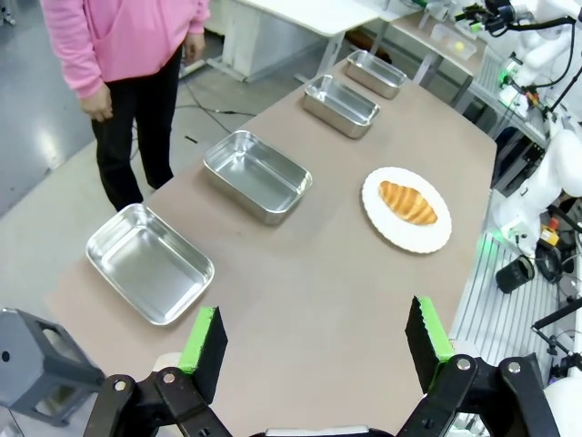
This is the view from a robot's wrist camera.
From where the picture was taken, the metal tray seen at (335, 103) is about 85.3 cm away.
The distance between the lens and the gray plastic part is 64.7 cm.
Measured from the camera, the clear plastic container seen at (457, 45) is 158.5 cm away.
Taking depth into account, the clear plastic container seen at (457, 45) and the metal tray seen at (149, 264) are 198.6 cm apart.
